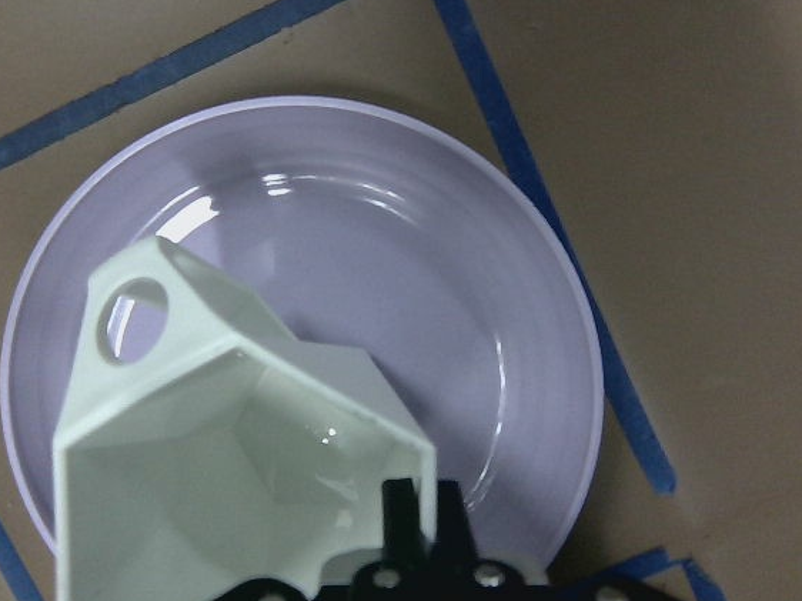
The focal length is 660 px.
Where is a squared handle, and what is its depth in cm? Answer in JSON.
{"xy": [132, 319], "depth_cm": 22.9}
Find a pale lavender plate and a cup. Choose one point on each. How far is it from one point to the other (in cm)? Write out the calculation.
Pale lavender plate: at (488, 290), depth ≈ 22.8 cm
Cup: at (230, 417), depth ≈ 21.9 cm
Gap across the image ≈ 9.7 cm
Depth gap = 22.8 − 21.9 = 0.9 cm
Straight-line distance = √(gap across the image² + depth gap²) = √(9.7² + 0.9²) = 9.7 cm
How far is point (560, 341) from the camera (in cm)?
22.0
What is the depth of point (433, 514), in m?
0.137
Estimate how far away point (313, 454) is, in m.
0.228
